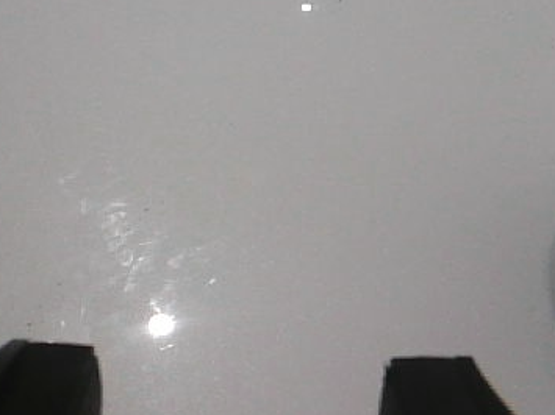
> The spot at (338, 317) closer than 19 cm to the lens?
no
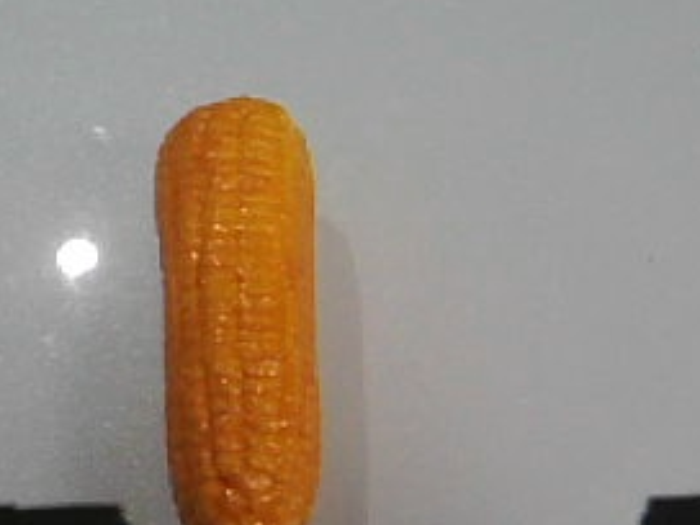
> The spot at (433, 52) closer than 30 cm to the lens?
no
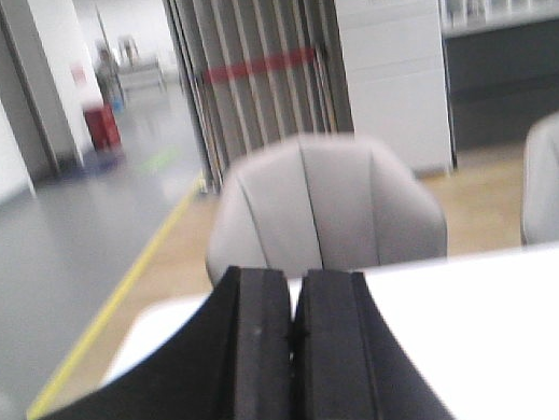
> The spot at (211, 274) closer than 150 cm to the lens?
yes
